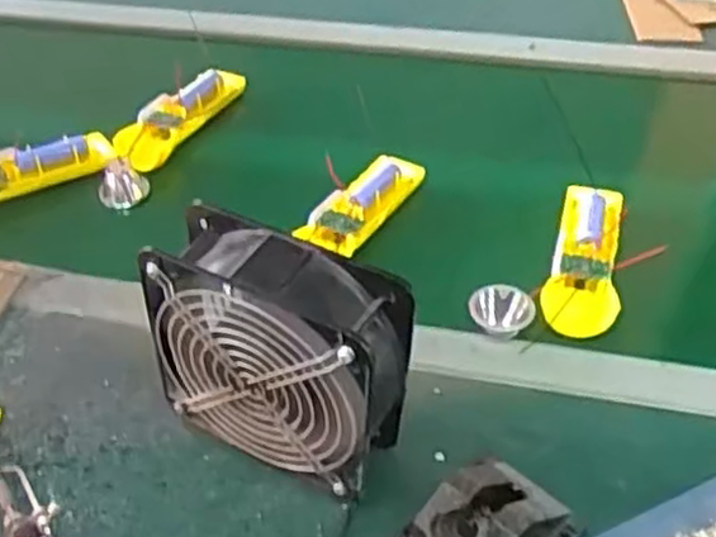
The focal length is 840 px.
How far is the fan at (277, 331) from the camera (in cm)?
50.6
